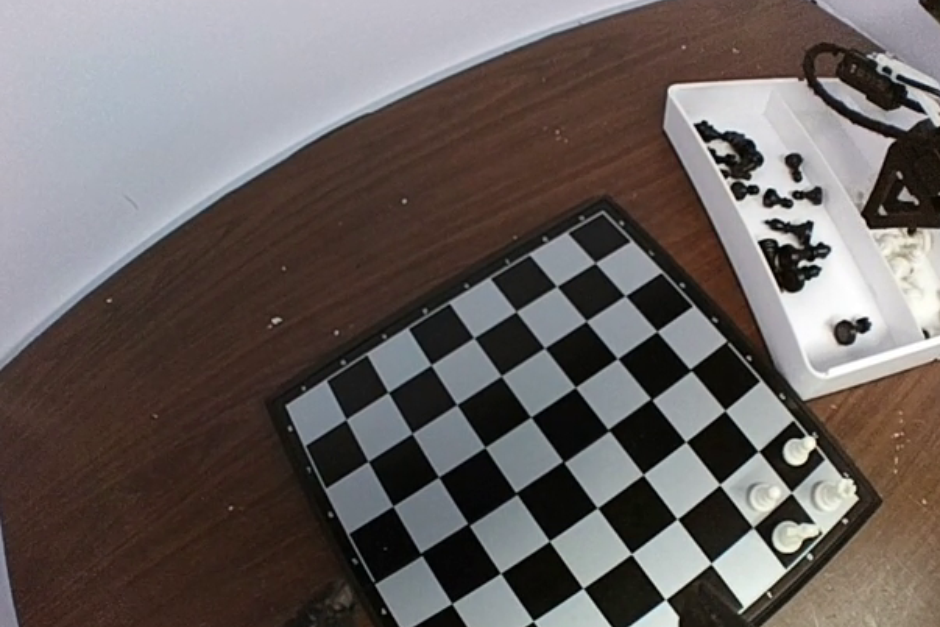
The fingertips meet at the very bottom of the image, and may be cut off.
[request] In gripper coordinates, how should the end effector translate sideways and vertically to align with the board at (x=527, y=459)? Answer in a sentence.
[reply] The gripper should go 0.5 cm right and 9.3 cm down.
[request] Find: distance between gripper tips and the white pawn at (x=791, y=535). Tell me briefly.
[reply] Around 20.3 cm, I'd say.
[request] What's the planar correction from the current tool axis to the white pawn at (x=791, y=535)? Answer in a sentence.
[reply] Move 14.0 cm right and 9.9 cm down.
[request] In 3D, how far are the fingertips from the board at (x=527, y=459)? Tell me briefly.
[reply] 19.7 cm.
